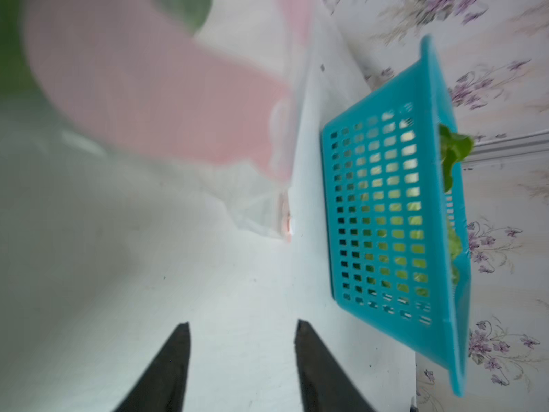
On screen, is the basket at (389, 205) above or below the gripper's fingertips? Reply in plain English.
In the 2D image, the basket at (389, 205) is above the gripper's fingertips.
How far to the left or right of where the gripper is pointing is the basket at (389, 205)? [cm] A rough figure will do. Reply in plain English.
The lateral move that lines the hand up with the basket at (389, 205) is 13 cm right.
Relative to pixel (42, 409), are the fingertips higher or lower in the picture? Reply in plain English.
In the picture, the fingertips appear higher than pixel (42, 409).
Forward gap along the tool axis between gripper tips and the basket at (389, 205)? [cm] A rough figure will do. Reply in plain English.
The forward offset of the basket at (389, 205) from the gripper's fingertips along the gripper's axis is 11 cm.
